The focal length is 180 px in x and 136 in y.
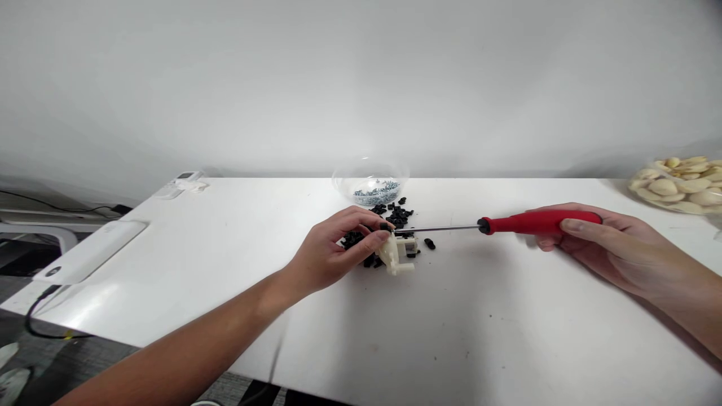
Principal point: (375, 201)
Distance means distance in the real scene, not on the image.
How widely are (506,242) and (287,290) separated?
297 millimetres

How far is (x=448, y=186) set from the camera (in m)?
0.34

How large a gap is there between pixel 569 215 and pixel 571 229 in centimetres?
2.9

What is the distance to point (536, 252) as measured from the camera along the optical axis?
0.799 feet

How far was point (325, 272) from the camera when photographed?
0.18m

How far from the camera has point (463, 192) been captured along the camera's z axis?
0.33 metres

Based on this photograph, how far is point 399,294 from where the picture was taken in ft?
0.75

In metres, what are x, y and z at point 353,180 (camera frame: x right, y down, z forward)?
(-0.049, -0.061, 0.391)

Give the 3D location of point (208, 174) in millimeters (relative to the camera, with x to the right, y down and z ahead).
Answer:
(-560, -119, 594)

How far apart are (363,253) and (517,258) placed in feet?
0.70

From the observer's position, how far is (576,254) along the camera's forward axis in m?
0.23

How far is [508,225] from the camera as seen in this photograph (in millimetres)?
191

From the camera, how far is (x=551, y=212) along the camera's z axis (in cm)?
19.6

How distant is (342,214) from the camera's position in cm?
21.8

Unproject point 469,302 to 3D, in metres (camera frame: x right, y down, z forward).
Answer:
(0.112, 0.162, 0.213)

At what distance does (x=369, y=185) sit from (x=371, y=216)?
174 millimetres
